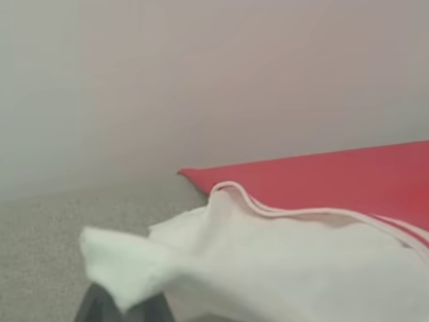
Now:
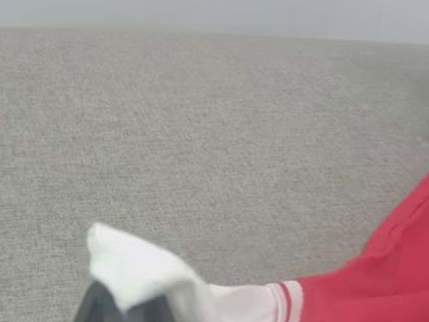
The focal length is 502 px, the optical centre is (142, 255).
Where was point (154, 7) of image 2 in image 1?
[291, 122]
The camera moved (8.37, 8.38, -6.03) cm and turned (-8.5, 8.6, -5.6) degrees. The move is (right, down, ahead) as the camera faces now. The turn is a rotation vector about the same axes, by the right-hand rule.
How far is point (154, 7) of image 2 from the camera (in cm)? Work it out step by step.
Same point in image 1: (291, 122)
Lens distortion: small
With the camera's turn undone = (291, 122) rotated by (8.5, -8.6, 5.6) degrees = (233, 57)
Shift in x = 233 - 154 = 79 px
Pixels from centre = 233 - 142 = 91 px
Depth = (focal length * move right - pixels from centre * move ahead) / shift = (502 * 8.37 - 91 * (-6.03)) / 79 = (4201.74 - (-548.73)) / 79 = 4750.47 / 79 = 60.1 cm
